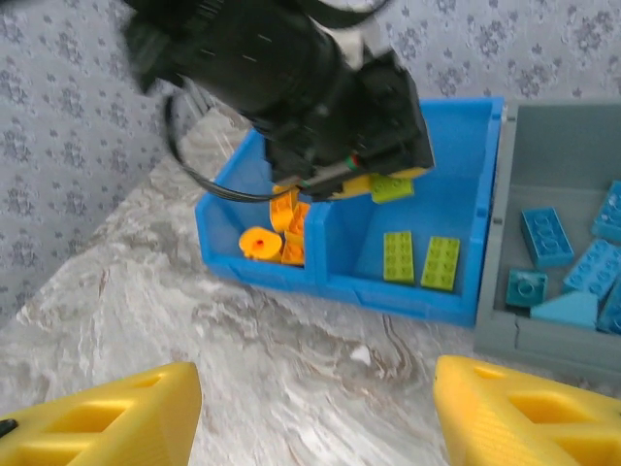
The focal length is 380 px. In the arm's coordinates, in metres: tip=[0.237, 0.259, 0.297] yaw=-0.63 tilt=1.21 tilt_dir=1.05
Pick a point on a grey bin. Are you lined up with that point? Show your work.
Grey bin: at (572, 146)
Going straight down, the gripper lands: below the image
Offset right in the image ≈ 0.226 m
Offset up in the image ≈ 0.300 m
Image right, in the arm's axes = (cos(yaw), sin(yaw)) = (cos(-0.63), sin(-0.63)) = (0.808, -0.589)
Image up, in the arm's axes = (-sin(yaw), cos(yaw)) = (0.589, 0.808)
Move = offset right × image right + offset up × image up = 0.226 × (0.808, -0.589) + 0.300 × (0.589, 0.808) = (0.359, 0.109) m
Goal = tip + move = (0.237, 0.259) + (0.359, 0.109) = (0.596, 0.368) m
Length of the move = √(0.359² + 0.109²) = 0.375 m
Lined up (within 0.02 m)? 0.375 ≥ 0.02, so no
